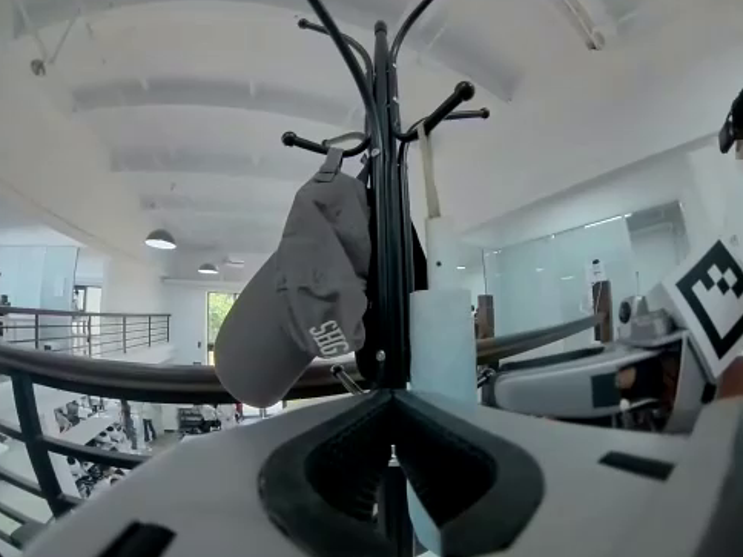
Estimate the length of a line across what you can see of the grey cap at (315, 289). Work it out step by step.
Real span ≈ 9.8 cm
Opposite edges: (266, 261), (363, 317)
Apparent span = √((363 − 266)² + (317 − 261)²) = 112 px
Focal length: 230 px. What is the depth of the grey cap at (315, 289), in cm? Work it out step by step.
Depth = focal length × real span ÷ apparent span = 230 × 9.8 ÷ 112 = 20.1 cm
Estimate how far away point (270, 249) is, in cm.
546.0
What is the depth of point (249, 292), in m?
0.184
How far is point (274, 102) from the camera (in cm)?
242.0
